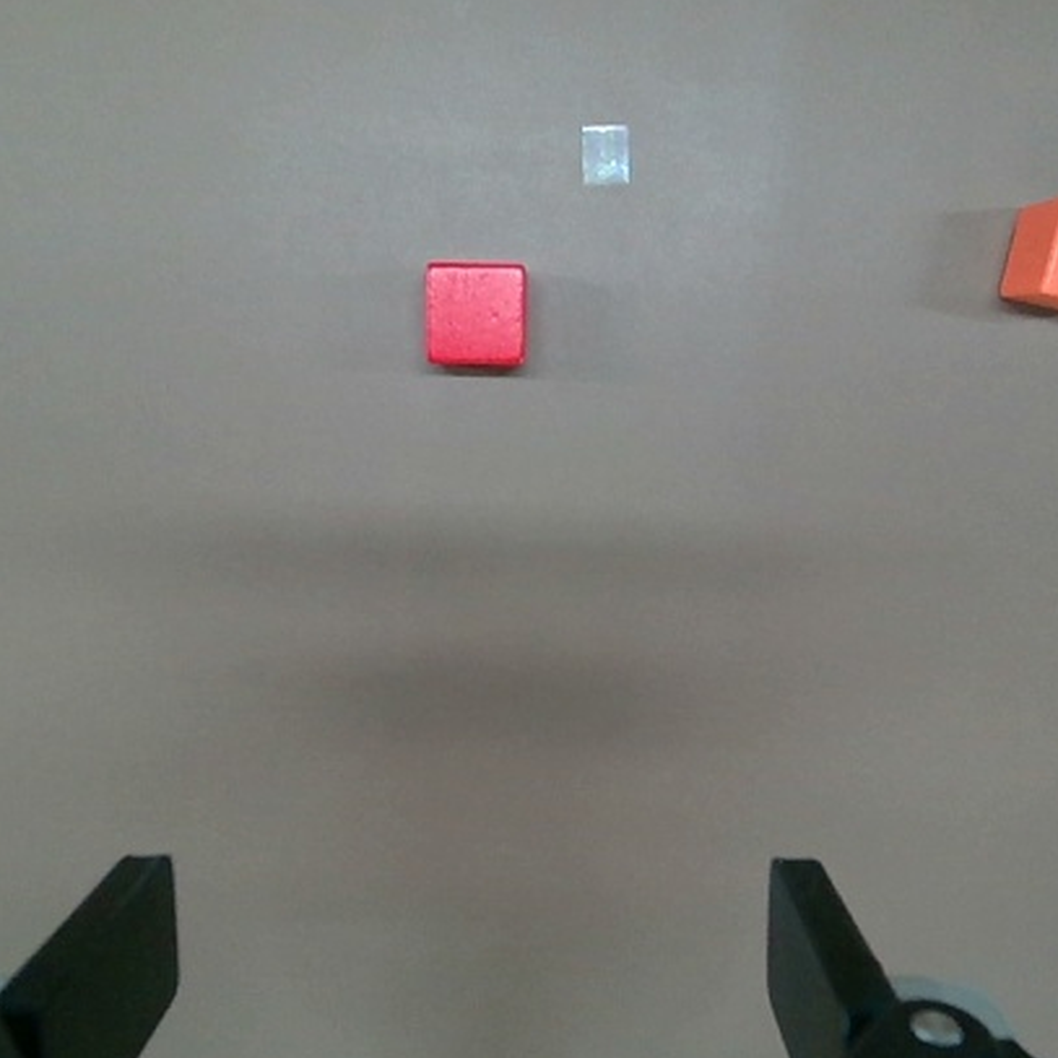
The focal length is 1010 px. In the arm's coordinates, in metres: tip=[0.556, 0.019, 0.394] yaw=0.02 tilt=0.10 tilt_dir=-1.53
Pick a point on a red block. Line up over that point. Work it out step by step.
Red block: at (474, 300)
Going straight down, the gripper lands at: (518, 475)
Error right in the picture: about -0.019 m
Error up in the picture: about 0.094 m
Picture right, in the arm's axes = (cos(yaw), sin(yaw)) = (cos(0.02), sin(0.02)) = (1.000, 0.020)
Picture up, in the arm's axes = (-sin(yaw), cos(yaw)) = (-0.020, 1.000)
Move = error right * picture right + error up * picture up = -0.019 * (1.000, 0.020) + 0.094 * (-0.020, 1.000) = (-0.021, 0.094) m
Target = tip + move = (0.556, 0.019) + (-0.021, 0.094) = (0.535, 0.113) m
Distance to move = sqrt((-0.021)^2 + 0.094^2) = 0.096 m
Already lined up (within 0.02 m)? 0.096 >= 0.02, so no
